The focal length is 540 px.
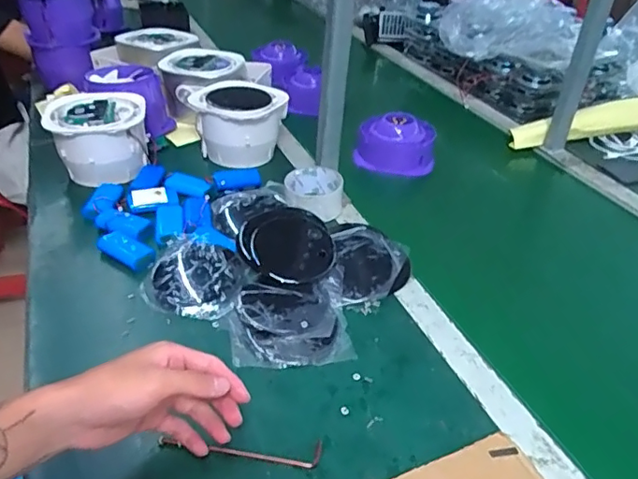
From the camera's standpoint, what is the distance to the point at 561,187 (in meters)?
0.96

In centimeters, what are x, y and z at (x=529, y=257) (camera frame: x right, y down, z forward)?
(37.5, 3.3, 96.0)

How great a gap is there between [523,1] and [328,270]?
83.7cm

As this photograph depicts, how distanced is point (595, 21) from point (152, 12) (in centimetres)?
118.6

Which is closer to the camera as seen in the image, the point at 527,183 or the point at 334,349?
the point at 334,349

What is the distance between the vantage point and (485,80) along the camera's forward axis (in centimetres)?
118.1

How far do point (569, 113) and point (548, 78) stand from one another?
15.5 cm

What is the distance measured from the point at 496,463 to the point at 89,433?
329 mm

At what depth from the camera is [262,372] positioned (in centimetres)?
52.8

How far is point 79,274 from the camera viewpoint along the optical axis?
63.6cm

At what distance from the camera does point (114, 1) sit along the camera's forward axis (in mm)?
1456

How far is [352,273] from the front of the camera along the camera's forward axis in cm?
64.4

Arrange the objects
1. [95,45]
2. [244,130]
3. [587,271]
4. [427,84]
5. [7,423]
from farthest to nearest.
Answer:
[427,84] → [95,45] → [587,271] → [244,130] → [7,423]

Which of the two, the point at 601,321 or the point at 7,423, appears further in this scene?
the point at 601,321

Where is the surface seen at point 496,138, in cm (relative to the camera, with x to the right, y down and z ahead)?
(34.0, -19.3, 102.9)

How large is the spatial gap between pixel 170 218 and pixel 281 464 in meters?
0.39

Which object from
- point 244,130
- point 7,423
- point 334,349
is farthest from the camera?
point 244,130

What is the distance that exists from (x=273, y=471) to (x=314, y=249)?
0.917ft

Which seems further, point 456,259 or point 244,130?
point 456,259

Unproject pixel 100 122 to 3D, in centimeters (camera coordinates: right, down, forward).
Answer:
(-31.2, -16.8, 76.8)

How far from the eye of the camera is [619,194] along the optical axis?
2.844ft

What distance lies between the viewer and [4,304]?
1.61 m

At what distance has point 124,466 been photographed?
45.8cm
